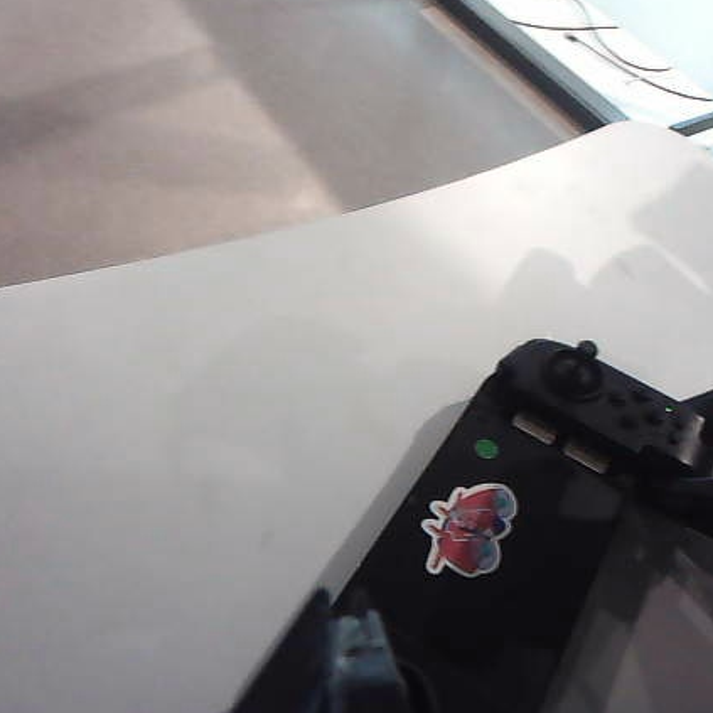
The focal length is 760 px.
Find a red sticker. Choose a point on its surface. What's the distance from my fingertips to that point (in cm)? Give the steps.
Where the fingertips would meet: at (336, 620), depth ≈ 9.5 cm
Red sticker: at (472, 521), depth ≈ 30.7 cm
Forward = object depth − fingertip depth = 30.7 − 9.5 = 21.2 cm
Right of the fingertips ≈ 3.4 cm
Down from the fingertips ≈ 4.6 cm
Straight-line distance = √(forward² + right² + down²) = √(21.2² + 3.4² + 4.6²) = 22.0 cm
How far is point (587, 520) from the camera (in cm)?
31.8
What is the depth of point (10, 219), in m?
1.341
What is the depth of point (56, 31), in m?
1.749
